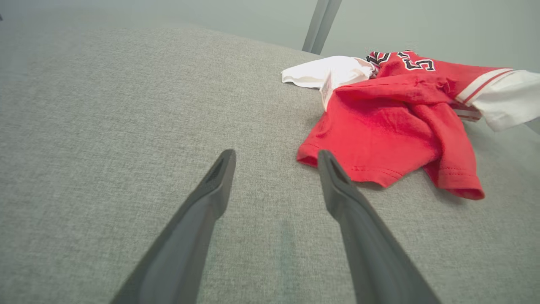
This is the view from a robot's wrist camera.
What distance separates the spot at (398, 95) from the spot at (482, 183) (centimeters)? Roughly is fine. 14 cm.
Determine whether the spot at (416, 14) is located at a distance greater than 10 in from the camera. Yes.
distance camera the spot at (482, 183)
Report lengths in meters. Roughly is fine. 0.22 m.
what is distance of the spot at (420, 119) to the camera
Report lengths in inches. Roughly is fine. 9 in.
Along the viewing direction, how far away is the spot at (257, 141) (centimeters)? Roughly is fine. 18 cm.
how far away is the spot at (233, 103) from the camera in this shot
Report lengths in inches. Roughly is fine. 8 in.
